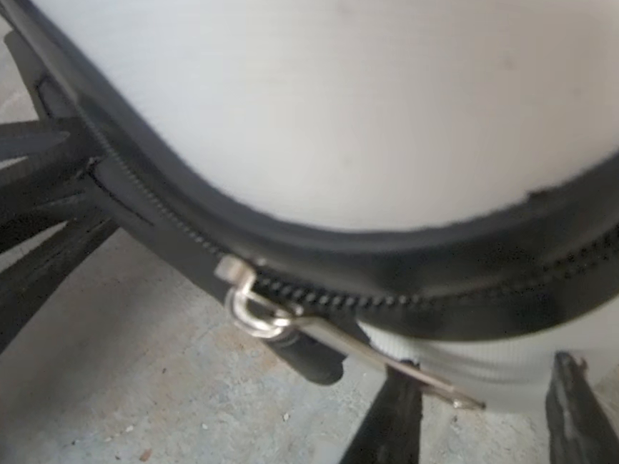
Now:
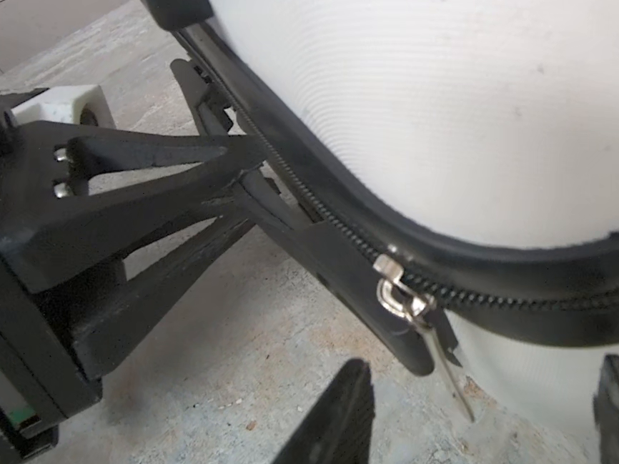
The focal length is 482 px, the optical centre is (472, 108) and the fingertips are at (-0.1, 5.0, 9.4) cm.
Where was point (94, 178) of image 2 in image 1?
out of view
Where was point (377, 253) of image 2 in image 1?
[221, 253]
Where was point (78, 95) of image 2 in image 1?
out of view
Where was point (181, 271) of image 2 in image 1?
[18, 293]
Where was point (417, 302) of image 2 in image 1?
[280, 315]
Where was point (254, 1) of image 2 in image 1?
out of view
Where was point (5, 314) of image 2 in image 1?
out of view
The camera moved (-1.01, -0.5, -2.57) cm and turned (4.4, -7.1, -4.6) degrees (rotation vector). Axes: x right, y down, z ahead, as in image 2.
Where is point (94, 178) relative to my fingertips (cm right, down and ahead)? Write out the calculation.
Same point in image 1: out of view, so can't triangulate
Depth by eye ≈ 19.0 cm
Right of the camera ≈ -14.9 cm
Down from the camera ≈ 2.5 cm
From the fingertips = (right, down, depth) - fingertips = (-14.9, 2.5, 19.0) - (-0.1, 5.0, 9.4) = (-14.8, -2.5, 9.6) cm
Would closing now pinch that exact spot? no
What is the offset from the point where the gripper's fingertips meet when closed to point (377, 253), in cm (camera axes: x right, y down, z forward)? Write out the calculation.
Same point in image 1: (221, 253)
Lens distortion: small
With the camera's turn undone = (221, 253) rotated by (-4.4, 7.1, 4.6) degrees = (276, 267)
Disparity in x = 276 - 377 = -101 px
Pixels from centre = 276 - 472 = -196 px
Depth = (focal length · move right - pixels from centre · move ahead) / disparity = (482 · (-1.01) - (-196) · (-2.57)) / (-101) = (-486.82 - 503.72) / (-101) = -990.54 / (-101) = 9.8 cm
Right of the camera ≈ -1.9 cm
Down from the camera ≈ 2.7 cm
From the fingertips = (right, down, depth) - fingertips = (-1.9, 2.7, 9.8) - (-0.1, 5.0, 9.4) = (-1.8, -2.3, 0.4) cm
Would closing now pinch that exact spot? no
